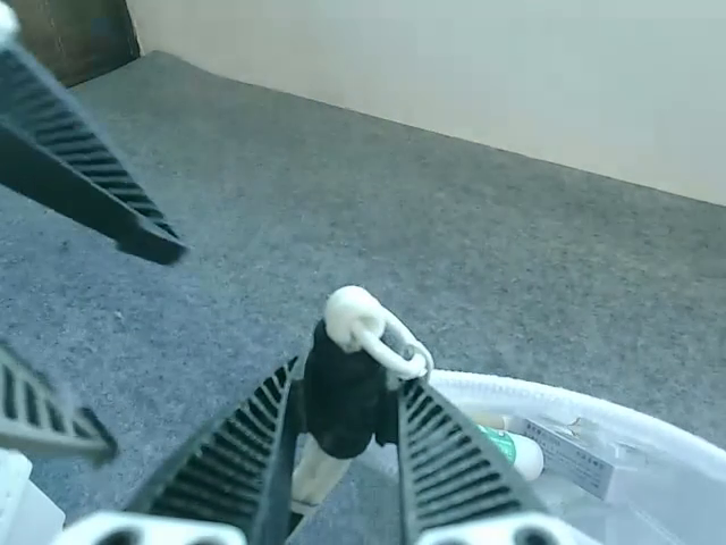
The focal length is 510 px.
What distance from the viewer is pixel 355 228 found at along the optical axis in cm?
45.7

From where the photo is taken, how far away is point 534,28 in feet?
1.526

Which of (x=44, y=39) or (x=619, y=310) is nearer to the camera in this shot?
(x=619, y=310)

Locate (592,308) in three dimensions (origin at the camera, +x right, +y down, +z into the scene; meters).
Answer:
(0.164, 0.027, 0.388)

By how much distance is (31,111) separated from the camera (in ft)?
0.406

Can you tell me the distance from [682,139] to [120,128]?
58.2 centimetres

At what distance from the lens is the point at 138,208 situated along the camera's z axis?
13.9cm

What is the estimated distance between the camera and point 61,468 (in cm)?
30.1

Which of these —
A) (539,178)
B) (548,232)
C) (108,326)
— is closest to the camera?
(108,326)

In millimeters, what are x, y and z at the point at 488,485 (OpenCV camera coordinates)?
(18, 35, 84)

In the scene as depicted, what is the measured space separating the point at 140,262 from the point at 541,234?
1.126 ft

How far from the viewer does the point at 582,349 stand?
36.1cm

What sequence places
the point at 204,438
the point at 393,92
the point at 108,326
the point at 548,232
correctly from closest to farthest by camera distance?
1. the point at 204,438
2. the point at 108,326
3. the point at 548,232
4. the point at 393,92

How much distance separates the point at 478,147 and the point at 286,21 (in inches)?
10.35

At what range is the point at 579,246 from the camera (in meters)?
0.439

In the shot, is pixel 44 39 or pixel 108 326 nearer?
pixel 108 326

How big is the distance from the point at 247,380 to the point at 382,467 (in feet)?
0.354

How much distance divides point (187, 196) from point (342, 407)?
428 millimetres

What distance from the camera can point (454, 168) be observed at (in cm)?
52.7

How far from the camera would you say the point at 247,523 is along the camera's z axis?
3.08 inches

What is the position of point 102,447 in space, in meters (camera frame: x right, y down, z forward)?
(-0.060, 0.038, 0.113)

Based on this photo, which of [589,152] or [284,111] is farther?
[284,111]

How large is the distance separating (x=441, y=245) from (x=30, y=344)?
0.321 meters
